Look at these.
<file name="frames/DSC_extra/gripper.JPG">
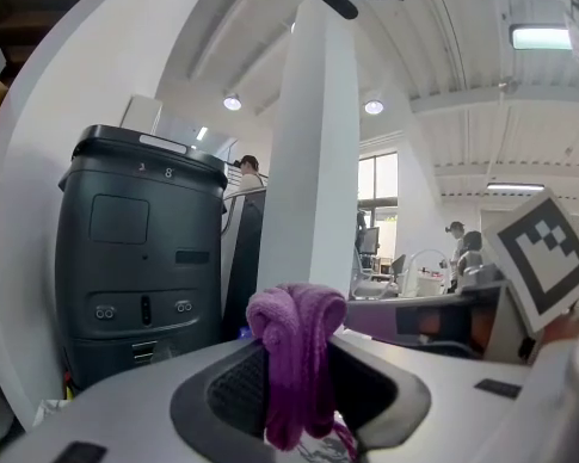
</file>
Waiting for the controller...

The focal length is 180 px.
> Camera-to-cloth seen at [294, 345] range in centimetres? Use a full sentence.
From the viewpoint of this photo, the cloth seen at [294, 345] is 8.4 cm away.
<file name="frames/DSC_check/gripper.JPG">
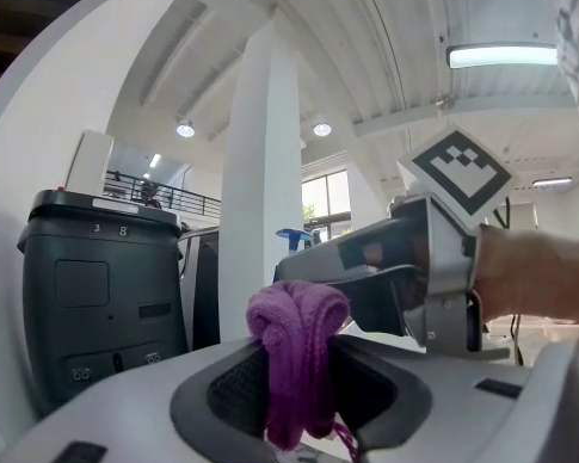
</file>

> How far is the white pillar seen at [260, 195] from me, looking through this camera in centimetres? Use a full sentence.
The distance from the camera to the white pillar seen at [260, 195] is 51.6 cm.
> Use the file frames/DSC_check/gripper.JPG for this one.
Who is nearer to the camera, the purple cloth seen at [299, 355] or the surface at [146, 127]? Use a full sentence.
The purple cloth seen at [299, 355] and the surface at [146, 127] differ in depth, and the closer of them is the purple cloth seen at [299, 355].
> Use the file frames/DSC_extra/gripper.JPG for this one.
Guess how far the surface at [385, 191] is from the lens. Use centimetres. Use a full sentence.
The distance from the camera to the surface at [385, 191] is 513.5 cm.
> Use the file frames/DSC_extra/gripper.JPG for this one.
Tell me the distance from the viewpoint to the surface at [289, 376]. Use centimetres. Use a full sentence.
The photo places the surface at [289, 376] at a depth of 8.0 cm.
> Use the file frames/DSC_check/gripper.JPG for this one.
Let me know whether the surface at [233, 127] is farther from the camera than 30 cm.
yes
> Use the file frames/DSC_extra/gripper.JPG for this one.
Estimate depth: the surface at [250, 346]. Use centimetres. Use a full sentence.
Judging by eye, the surface at [250, 346] is 8.3 cm from the camera.
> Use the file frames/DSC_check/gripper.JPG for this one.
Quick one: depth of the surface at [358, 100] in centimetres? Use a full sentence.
Relative to the camera, the surface at [358, 100] sits at a depth of 169.9 cm.
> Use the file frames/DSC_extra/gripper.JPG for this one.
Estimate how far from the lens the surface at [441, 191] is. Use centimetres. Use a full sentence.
The distance from the camera to the surface at [441, 191] is 369.8 cm.
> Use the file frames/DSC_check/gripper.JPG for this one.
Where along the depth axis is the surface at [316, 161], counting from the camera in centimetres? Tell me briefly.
The scene depth at the surface at [316, 161] is 532.5 cm.
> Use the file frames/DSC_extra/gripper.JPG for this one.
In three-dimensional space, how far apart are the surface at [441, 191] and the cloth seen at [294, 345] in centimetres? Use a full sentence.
The 3D distance between the surface at [441, 191] and the cloth seen at [294, 345] comes to 533.3 cm.
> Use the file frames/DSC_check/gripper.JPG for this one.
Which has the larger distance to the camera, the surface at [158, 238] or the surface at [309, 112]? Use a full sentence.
Comparing the surface at [309, 112] and the surface at [158, 238], the more distant object is the surface at [309, 112].
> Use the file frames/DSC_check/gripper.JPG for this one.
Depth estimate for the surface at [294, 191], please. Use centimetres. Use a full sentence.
Looking through the camera, the surface at [294, 191] is about 62.4 cm away.
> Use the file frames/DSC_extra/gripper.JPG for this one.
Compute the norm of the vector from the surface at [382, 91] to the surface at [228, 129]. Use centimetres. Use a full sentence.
A straight line from the surface at [382, 91] to the surface at [228, 129] would be 483.6 cm long.
